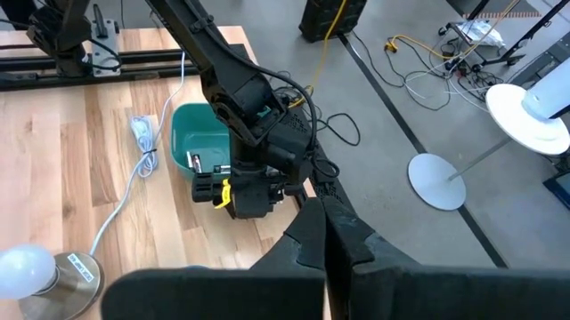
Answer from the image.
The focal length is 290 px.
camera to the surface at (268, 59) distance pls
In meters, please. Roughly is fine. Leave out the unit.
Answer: 2.1
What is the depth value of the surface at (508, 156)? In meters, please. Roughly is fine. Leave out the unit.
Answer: 2.2
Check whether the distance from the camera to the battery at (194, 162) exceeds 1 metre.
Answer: No
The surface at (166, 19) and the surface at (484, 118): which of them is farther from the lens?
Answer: surface at (484, 118)
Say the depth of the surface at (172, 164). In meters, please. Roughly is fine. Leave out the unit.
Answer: 0.6
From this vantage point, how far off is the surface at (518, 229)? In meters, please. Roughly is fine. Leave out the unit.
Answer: 1.8
